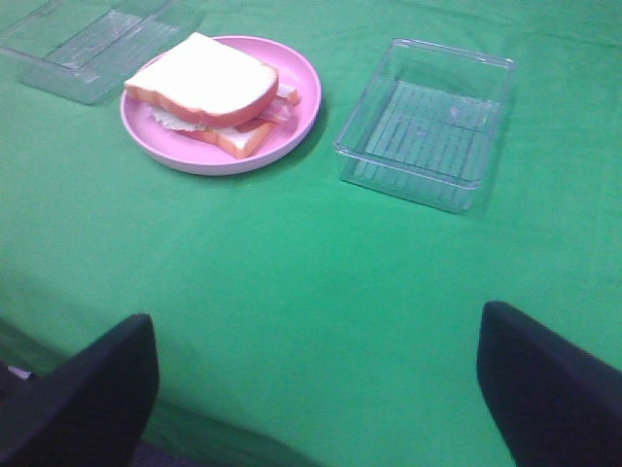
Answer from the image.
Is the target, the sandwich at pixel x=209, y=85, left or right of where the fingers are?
left
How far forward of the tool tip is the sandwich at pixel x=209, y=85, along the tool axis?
39.5 cm
